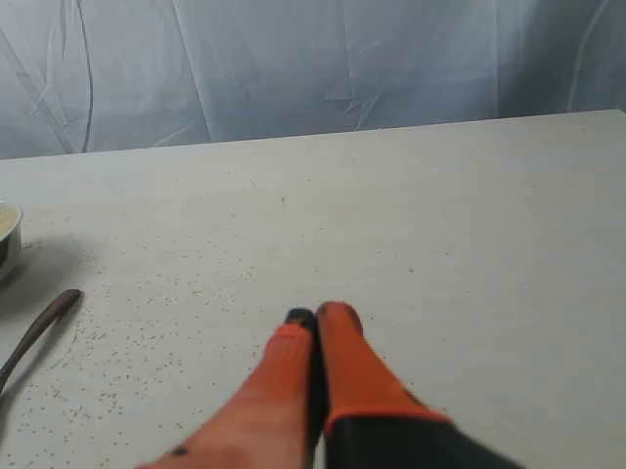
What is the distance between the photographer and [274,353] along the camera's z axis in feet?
0.306

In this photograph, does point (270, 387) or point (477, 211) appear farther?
point (477, 211)

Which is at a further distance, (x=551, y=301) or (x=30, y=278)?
(x=30, y=278)

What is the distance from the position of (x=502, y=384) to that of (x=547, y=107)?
1.893ft

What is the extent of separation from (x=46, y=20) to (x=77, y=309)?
1.782 ft

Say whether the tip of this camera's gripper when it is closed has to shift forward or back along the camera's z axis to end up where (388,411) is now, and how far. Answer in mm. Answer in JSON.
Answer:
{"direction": "back", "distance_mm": 48}

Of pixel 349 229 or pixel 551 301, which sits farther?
pixel 349 229

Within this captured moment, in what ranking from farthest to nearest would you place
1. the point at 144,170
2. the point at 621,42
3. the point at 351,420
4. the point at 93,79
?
the point at 93,79 > the point at 621,42 > the point at 144,170 > the point at 351,420

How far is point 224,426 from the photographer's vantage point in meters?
0.070

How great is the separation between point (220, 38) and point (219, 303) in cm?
48.2

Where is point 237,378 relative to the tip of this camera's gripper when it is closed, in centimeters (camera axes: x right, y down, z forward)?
(-5.3, 8.0, 21.5)

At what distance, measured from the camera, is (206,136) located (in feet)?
2.706

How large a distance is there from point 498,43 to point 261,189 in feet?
1.391

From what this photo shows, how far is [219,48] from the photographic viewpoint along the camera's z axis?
74.5 centimetres

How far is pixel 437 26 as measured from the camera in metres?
0.705

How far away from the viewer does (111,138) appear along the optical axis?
2.754 ft

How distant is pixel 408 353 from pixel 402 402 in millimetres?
278

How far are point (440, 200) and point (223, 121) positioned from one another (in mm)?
439

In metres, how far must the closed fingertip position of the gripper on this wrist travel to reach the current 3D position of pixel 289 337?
0.023

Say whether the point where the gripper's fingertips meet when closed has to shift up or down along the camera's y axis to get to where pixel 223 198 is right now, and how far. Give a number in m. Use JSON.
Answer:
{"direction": "up", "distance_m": 0.051}

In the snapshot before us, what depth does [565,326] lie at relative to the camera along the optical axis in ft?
1.130

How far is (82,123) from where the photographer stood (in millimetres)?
828

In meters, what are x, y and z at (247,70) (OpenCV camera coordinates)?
(-0.100, -0.225, 0.759)

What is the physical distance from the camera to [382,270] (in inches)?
16.42

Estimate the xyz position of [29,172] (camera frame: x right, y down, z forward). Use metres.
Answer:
(-0.389, -0.058, 0.672)

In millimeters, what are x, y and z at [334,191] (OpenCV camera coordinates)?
(25, -25, 541)

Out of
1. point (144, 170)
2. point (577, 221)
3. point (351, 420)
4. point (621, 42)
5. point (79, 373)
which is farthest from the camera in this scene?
point (621, 42)
